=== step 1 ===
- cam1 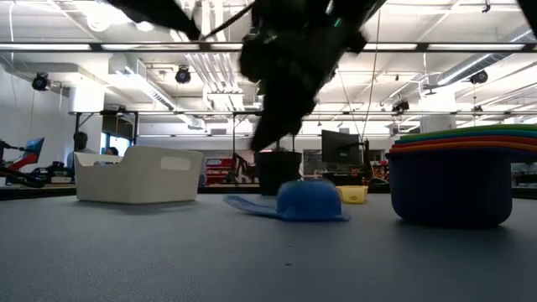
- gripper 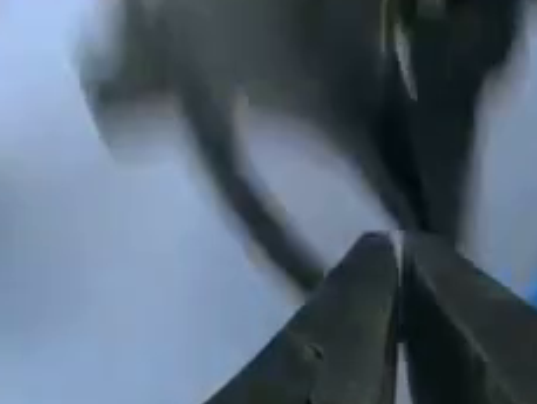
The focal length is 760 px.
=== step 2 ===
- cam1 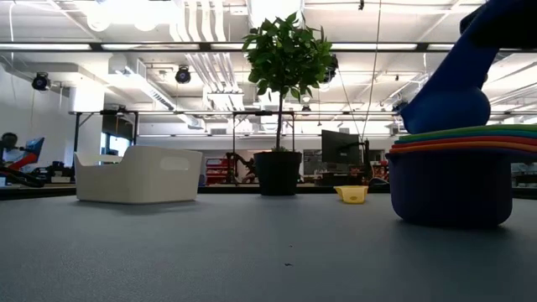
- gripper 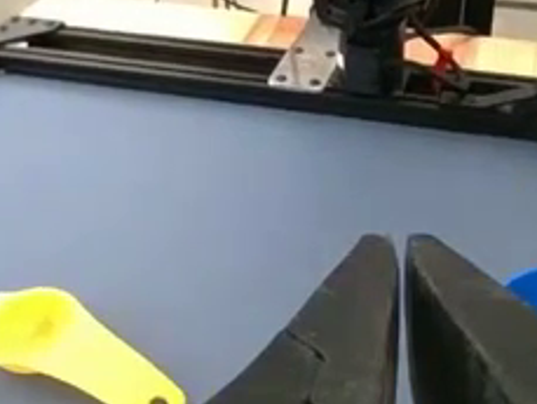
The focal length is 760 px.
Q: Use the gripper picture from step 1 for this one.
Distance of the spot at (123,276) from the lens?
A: approximately 0.379m
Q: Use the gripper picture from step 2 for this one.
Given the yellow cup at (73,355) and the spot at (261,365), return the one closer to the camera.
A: the spot at (261,365)
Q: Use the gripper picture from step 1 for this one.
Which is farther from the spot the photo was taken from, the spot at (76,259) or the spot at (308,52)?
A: the spot at (76,259)
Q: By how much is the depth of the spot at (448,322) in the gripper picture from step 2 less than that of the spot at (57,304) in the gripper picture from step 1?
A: 0.307m
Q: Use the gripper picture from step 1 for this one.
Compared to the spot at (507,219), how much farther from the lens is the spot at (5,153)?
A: approximately 0.136m
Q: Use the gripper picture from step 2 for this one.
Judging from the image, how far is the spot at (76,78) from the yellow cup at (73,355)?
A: approximately 0.345m
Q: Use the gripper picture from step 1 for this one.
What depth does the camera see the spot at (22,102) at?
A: approximately 0.472m
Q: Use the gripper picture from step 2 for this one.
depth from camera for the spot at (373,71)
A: approximately 0.622m
